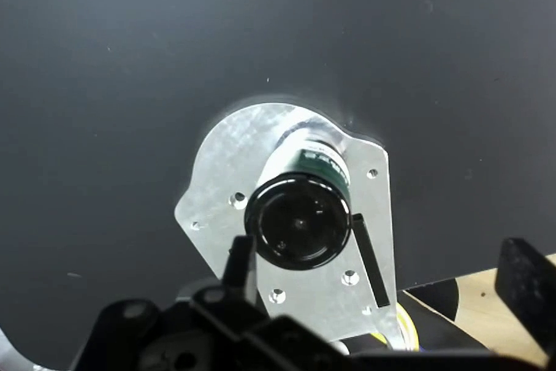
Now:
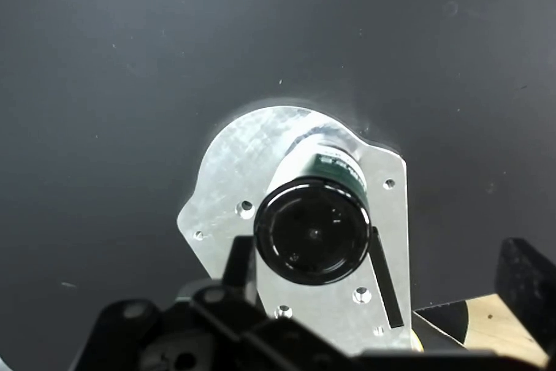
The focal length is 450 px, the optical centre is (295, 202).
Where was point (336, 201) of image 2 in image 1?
[319, 194]
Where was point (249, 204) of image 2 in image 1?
[241, 195]
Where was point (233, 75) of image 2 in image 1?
[222, 74]
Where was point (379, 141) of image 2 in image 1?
[362, 133]
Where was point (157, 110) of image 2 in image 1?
[152, 109]
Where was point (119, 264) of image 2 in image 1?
[121, 255]
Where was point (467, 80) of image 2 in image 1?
[443, 74]
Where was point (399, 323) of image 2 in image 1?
[386, 302]
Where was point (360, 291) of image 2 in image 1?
[348, 274]
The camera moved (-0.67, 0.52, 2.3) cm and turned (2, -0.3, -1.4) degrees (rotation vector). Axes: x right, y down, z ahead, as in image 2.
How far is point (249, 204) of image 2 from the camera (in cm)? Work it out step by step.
Match in image 1: (241, 195)
Lens distortion: small
Without the rotation = (241, 195) rotated by (-2, 0.3, 1.4) degrees = (243, 209)
Shift in x = 243 - 249 = -6 px, too small to triangulate
Estimated depth: about 36.3 cm
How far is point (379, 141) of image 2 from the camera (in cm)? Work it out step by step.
Match in image 1: (362, 133)
Lens distortion: small
Without the rotation = (362, 133) rotated by (-2, 0.3, 1.4) degrees = (366, 151)
Shift in x = 366 - 379 = -13 px
Pixels from centre = 366 - 295 = 71 px
Depth = (focal length * move right - pixels from centre * move ahead) / shift = (450 * (-0.67) - 71 * 2.3) / (-13) = (-301.5 - 163.3) / (-13) = -464.8 / (-13) = 35.8 cm
